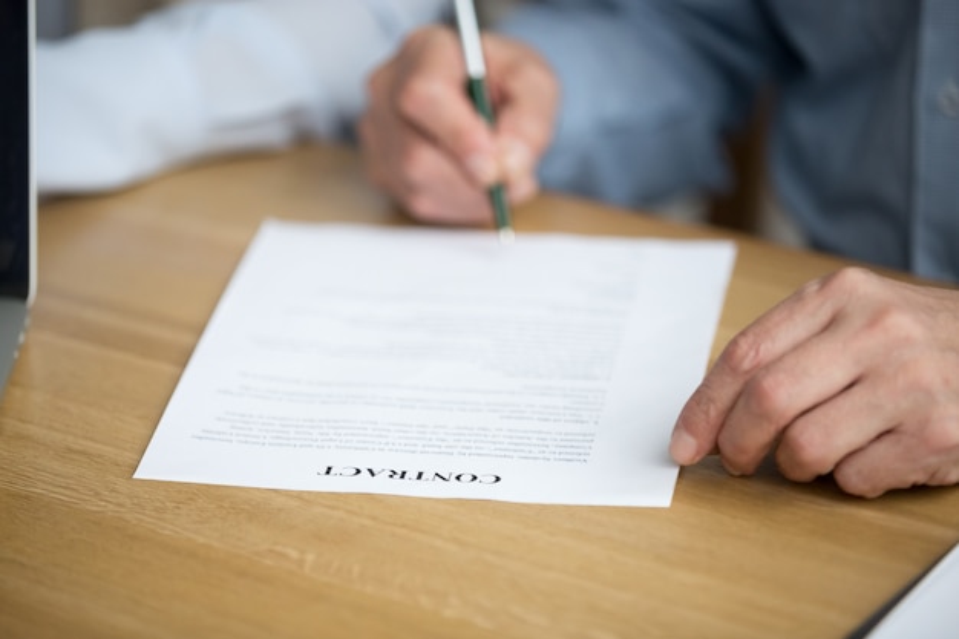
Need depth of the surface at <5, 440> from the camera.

79.2cm

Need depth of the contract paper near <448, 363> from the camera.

82.9cm

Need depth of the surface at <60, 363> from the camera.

84.7cm

